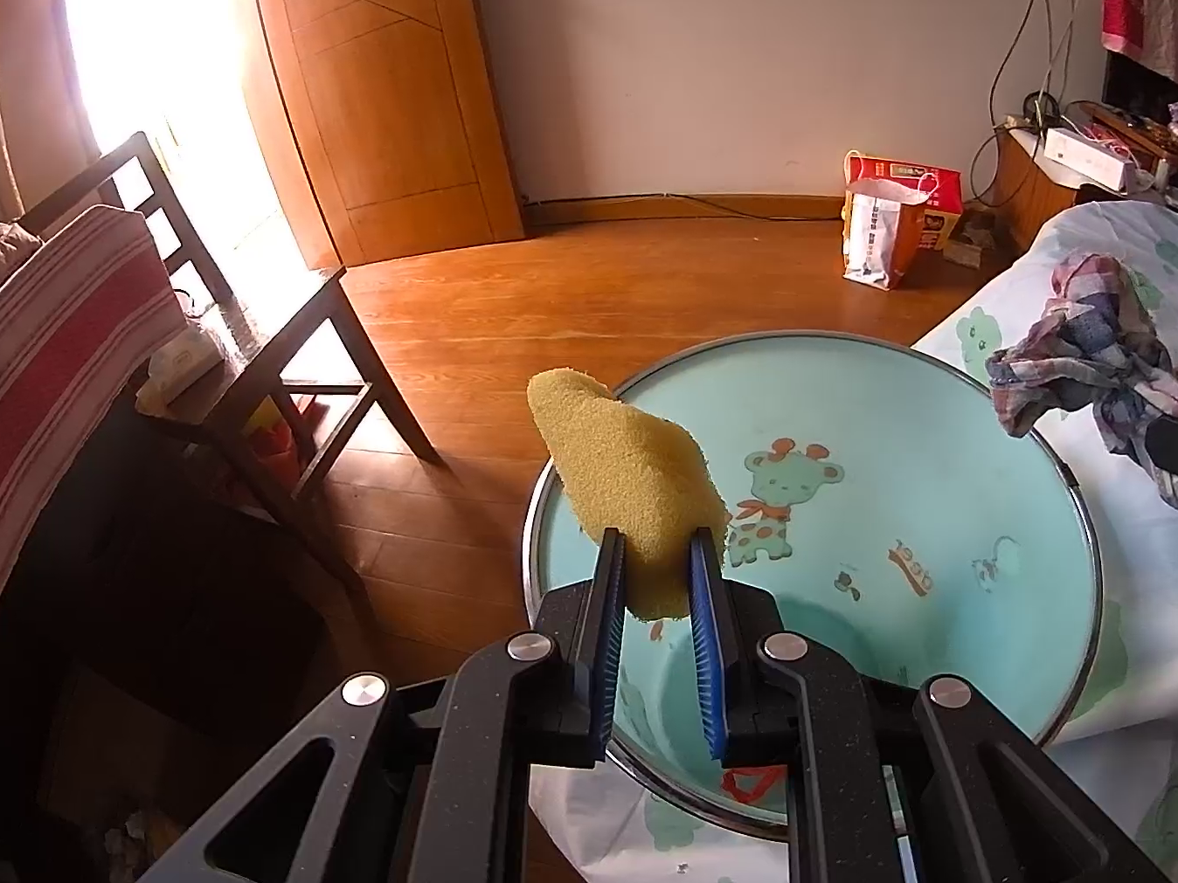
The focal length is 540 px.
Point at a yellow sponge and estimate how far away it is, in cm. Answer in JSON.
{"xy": [633, 471], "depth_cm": 12.8}
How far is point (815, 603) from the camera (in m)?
0.37
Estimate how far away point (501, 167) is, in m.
1.54
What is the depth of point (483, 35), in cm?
126.5
